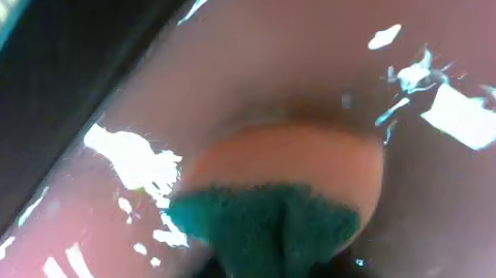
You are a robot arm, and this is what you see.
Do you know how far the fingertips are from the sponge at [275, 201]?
3.2 cm.
